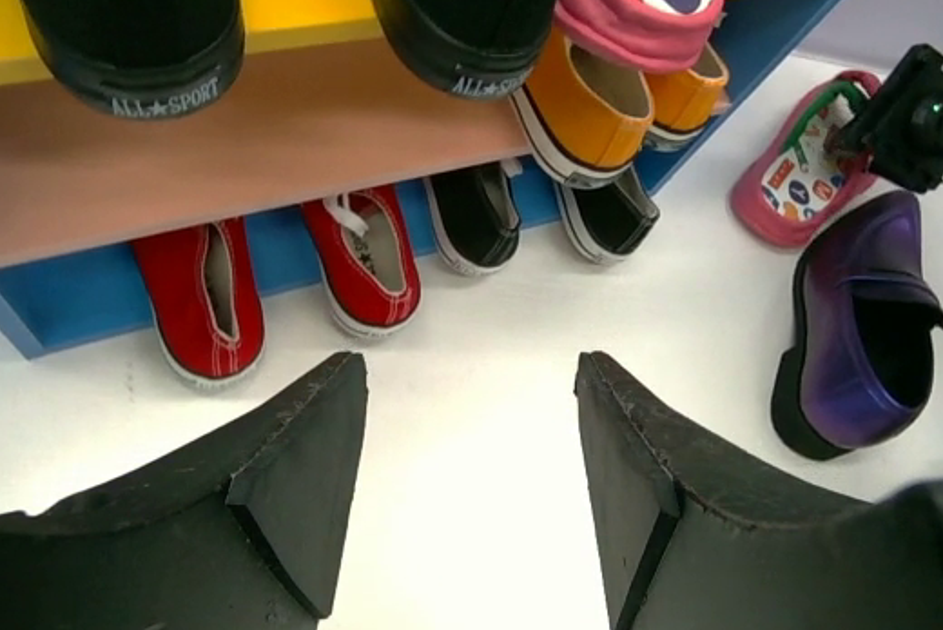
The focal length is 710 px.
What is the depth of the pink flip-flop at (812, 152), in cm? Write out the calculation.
Real span ≈ 9.6 cm
Edge pixels: (782, 129), (861, 191)
Apparent span = sqrt((861 - 782)^2 + (191 - 129)^2) = 100 px
Distance from the camera = focal length * real span / apparent span = 710 * 9.6 / 100 = 68.2 cm
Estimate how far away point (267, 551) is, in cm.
8.6
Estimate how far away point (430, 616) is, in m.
0.458
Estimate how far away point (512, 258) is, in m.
0.586
